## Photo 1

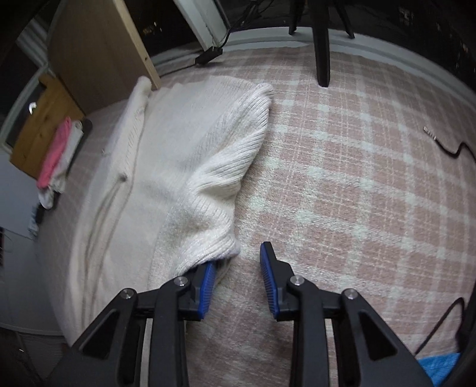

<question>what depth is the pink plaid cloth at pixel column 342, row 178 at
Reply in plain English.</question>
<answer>Looking through the camera, the pink plaid cloth at pixel column 342, row 178 is about 5.3 in away.</answer>
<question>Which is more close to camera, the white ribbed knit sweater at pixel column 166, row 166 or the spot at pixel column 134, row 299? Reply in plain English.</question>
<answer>In this photo, of the white ribbed knit sweater at pixel column 166, row 166 and the spot at pixel column 134, row 299, the one closer to the camera is the spot at pixel column 134, row 299.</answer>
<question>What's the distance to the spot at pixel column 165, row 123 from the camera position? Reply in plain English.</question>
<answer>The depth of the spot at pixel column 165, row 123 is 9.1 in.</answer>
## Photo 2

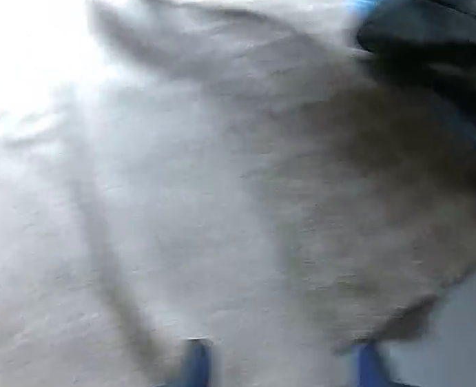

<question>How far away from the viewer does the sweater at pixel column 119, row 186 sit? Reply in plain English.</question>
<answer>The estimated depth of the sweater at pixel column 119, row 186 from the camera is 9.0 in.</answer>
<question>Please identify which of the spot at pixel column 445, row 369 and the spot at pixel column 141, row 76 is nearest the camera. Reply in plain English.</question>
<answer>Between the spot at pixel column 445, row 369 and the spot at pixel column 141, row 76, the one more in the foreground is the spot at pixel column 445, row 369.</answer>
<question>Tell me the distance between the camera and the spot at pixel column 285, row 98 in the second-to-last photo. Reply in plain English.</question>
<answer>The distance from the camera to the spot at pixel column 285, row 98 in the second-to-last photo is 7.3 in.</answer>
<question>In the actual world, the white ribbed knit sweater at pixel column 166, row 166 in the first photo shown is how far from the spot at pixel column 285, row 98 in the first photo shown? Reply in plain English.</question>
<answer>distance from the white ribbed knit sweater at pixel column 166, row 166 in the first photo shown to the spot at pixel column 285, row 98 in the first photo shown is roughly 6.2 in</answer>
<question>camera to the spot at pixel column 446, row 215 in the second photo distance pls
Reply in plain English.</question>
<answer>The spot at pixel column 446, row 215 in the second photo lies at roughly 8.6 in from the camera.</answer>
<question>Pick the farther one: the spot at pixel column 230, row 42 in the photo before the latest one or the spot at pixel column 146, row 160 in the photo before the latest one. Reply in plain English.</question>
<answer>Of the spot at pixel column 230, row 42 in the photo before the latest one and the spot at pixel column 146, row 160 in the photo before the latest one, the camera is farther from the spot at pixel column 230, row 42 in the photo before the latest one.</answer>
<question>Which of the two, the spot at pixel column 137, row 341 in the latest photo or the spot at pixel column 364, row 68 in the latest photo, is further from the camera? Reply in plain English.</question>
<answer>Between the spot at pixel column 137, row 341 in the latest photo and the spot at pixel column 364, row 68 in the latest photo, the greater distance from the camera belongs to the spot at pixel column 364, row 68 in the latest photo.</answer>
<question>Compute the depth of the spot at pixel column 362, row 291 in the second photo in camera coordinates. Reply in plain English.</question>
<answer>The spot at pixel column 362, row 291 in the second photo sits 7.5 in from the camera.</answer>
